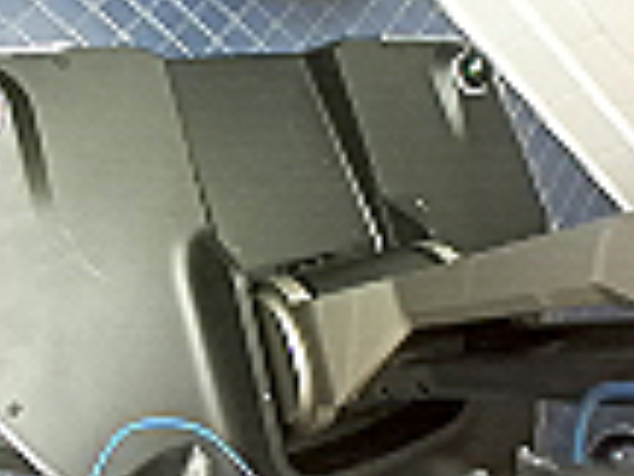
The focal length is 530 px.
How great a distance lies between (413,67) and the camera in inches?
24.39

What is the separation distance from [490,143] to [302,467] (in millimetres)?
419

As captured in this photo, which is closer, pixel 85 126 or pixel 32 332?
pixel 32 332

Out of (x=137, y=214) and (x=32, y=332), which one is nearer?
(x=32, y=332)

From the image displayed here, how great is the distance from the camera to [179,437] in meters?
0.382

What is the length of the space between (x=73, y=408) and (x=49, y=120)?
232 millimetres

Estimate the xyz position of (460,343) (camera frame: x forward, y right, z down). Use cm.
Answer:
(30.5, 8.0, 6.0)

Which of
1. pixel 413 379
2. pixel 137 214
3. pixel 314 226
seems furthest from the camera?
pixel 314 226

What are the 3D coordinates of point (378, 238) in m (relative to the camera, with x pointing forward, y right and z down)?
(0.557, 0.062, 0.000)

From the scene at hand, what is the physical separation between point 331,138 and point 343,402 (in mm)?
324

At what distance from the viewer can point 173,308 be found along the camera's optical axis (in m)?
0.413

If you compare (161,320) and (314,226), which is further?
(314,226)

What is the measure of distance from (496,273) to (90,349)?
11.34 inches

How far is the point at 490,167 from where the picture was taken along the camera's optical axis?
0.624 meters

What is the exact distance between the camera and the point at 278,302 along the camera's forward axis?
15.16 inches

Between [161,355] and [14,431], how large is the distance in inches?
4.52

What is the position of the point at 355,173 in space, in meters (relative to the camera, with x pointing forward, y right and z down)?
(0.574, 0.039, -0.068)

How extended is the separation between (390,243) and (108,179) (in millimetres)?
281

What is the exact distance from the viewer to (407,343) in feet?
1.044

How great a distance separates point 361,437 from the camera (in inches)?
18.67

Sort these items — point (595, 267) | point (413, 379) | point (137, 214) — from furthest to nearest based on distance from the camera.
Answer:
point (137, 214), point (413, 379), point (595, 267)

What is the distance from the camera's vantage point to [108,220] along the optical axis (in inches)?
16.23

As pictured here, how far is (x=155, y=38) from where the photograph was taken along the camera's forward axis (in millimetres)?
765
